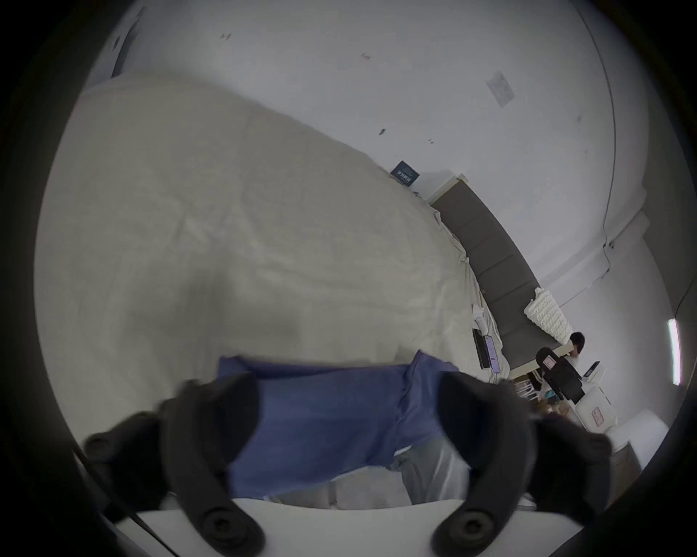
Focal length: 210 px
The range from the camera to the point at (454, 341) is 52.0 cm.
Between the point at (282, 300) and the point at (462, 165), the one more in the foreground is the point at (282, 300).
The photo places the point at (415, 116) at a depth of 85.7 cm.
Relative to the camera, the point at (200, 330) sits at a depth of 17.4 cm.
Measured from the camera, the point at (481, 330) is 69.3 cm away.
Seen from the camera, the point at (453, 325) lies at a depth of 55.6 cm.
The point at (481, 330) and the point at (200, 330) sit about 86.6 cm from each other.
